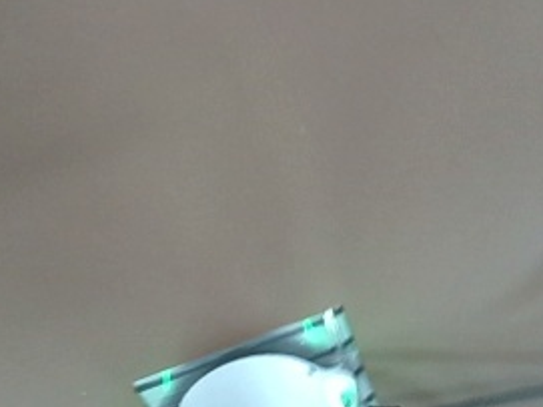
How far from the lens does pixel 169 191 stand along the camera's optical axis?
1.947 ft

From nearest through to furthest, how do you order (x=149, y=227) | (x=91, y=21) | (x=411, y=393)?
1. (x=91, y=21)
2. (x=149, y=227)
3. (x=411, y=393)

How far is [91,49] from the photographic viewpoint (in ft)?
1.69

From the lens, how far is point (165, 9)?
1.684 ft

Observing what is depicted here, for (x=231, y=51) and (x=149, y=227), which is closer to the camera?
(x=231, y=51)

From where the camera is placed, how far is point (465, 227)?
26.85 inches

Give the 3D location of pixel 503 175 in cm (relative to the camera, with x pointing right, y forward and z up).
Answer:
(18.9, 66.0, 2.5)

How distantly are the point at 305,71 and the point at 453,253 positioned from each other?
0.759 ft

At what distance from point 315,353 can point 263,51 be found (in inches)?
11.99

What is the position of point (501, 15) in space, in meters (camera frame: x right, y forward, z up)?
(0.167, 0.576, 0.138)

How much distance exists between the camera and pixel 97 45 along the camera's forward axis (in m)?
0.52

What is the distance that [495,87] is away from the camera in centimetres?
61.0

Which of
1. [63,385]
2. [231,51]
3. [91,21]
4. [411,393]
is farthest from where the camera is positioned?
[411,393]

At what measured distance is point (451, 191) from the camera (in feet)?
2.15

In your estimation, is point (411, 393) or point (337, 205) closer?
point (337, 205)

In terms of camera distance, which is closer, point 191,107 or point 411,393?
point 191,107

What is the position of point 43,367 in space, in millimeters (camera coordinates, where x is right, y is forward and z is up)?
(-196, 662, -140)

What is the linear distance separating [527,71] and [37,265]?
40.8cm

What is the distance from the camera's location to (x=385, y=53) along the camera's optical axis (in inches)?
22.48

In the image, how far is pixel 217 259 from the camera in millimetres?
641

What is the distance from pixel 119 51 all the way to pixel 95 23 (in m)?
0.03

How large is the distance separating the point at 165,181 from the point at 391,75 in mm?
187

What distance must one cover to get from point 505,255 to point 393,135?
177mm
